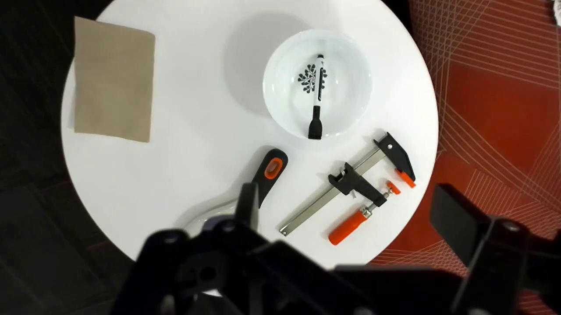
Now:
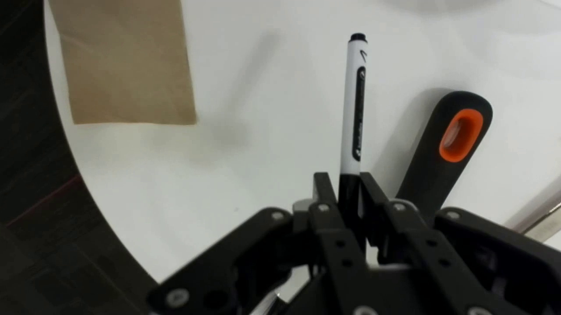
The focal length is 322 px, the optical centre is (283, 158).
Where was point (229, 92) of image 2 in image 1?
[170, 130]
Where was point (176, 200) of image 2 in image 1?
[127, 182]
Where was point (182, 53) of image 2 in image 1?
[148, 108]
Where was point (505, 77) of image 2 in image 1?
[295, 145]
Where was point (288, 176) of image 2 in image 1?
[194, 176]
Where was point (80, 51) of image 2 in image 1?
[89, 97]
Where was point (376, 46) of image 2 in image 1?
[243, 123]
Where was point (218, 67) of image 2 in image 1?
[165, 118]
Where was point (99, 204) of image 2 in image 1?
[75, 178]
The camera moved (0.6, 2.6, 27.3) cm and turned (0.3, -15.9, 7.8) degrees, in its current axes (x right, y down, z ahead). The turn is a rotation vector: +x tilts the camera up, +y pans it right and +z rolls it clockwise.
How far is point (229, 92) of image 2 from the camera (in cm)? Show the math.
Match in image 1: (170, 130)
Lens distortion: small
Corrected for the turn = (170, 130) rotated by (-0.3, 15.9, -7.8) degrees = (261, 142)
Disparity in y = 142 - 92 = 50 px
Pixels from centre = 142 - 158 = -16 px
Depth = (focal length * move down - pixels from centre * move ahead) / disparity = (322 * 2.6 - (-16) * 27.3) / 50 = (837.2 - (-436.8)) / 50 = 1274 / 50 = 25.5 cm
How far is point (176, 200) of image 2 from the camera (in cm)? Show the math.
Match in image 1: (127, 182)
Lens distortion: small
Corrected for the turn = (127, 182) rotated by (-0.3, 15.9, -7.8) degrees = (230, 195)
Disparity in x = 230 - 176 = 54 px
Pixels from centre = 230 - 283 = -53 px
Depth = (focal length * move right - pixels from centre * move ahead) / disparity = (322 * 0.6 - (-53) * 27.3) / 54 = (193.2 - (-1446.9)) / 54 = 1640.1 / 54 = 30.4 cm
